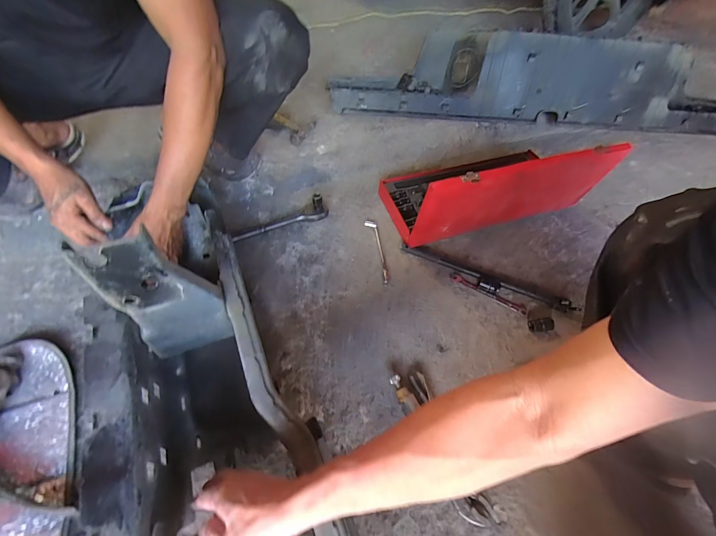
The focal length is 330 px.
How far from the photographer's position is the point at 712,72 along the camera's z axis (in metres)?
1.25

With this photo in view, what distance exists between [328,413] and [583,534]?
38.8 centimetres

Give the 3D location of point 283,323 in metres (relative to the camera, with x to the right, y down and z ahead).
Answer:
(-0.139, 0.105, 0.625)

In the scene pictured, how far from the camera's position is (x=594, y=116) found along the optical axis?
1017 mm

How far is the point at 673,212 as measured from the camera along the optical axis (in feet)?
0.85

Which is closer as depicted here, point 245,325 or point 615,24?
point 245,325

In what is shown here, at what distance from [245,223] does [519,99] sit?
863 millimetres

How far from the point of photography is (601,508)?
1.539 ft

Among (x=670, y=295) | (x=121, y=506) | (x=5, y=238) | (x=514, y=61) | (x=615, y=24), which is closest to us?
(x=670, y=295)

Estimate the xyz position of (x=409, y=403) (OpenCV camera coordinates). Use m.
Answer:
(0.081, 0.214, 0.526)

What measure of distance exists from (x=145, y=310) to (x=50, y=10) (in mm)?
437

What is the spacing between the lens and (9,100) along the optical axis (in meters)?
0.56

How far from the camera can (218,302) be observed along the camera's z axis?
0.47 metres

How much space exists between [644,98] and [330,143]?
3.157ft

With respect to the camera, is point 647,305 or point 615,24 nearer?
point 647,305

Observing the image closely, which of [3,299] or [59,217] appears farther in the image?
[3,299]

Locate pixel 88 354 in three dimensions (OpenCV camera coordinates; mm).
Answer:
(-344, 111, 425)

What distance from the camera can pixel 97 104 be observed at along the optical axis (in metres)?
0.62

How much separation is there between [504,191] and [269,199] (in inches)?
20.34

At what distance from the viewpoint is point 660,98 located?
3.329 ft

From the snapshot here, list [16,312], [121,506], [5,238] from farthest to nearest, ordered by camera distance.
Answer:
1. [5,238]
2. [16,312]
3. [121,506]

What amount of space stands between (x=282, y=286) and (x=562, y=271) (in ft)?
1.95

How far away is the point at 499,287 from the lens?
668 millimetres
